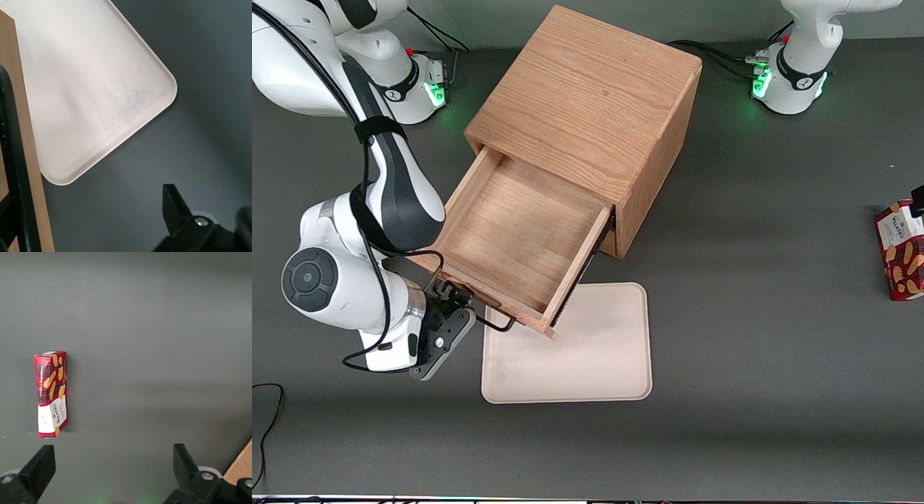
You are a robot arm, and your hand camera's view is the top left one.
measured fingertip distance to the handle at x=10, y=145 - 6.6 cm.
